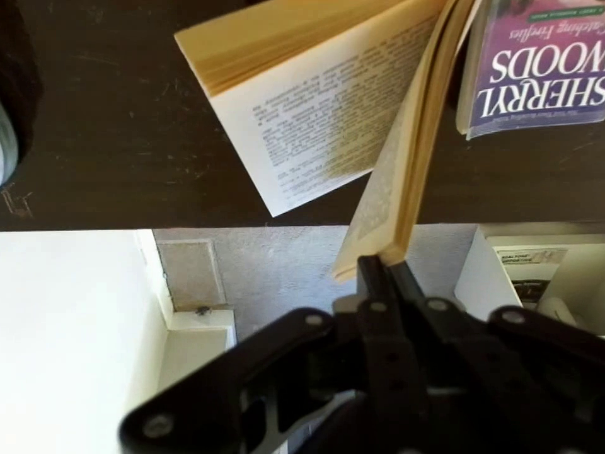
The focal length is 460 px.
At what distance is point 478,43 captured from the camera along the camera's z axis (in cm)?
27.7

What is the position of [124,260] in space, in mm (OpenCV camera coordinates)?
(-492, 93, 1276)

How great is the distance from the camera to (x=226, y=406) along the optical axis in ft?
0.29

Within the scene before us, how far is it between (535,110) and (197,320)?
1.52 meters

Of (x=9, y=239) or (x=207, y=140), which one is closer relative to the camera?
(x=207, y=140)

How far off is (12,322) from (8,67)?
2.053 ft

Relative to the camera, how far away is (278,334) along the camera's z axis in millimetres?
113

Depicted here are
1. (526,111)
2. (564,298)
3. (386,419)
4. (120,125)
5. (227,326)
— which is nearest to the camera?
(386,419)

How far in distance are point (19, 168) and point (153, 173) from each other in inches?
3.97

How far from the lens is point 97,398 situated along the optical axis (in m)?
1.10

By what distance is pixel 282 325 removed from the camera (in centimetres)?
11.7

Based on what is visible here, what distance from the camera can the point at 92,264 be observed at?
108.8 centimetres

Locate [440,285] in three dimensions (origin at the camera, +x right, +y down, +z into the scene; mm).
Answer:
(423, 181, 1421)

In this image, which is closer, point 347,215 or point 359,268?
point 359,268

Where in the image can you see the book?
(329,113)

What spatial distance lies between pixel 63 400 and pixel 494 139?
3.163 feet

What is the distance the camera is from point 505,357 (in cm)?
9.7

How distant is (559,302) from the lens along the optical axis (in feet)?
4.36
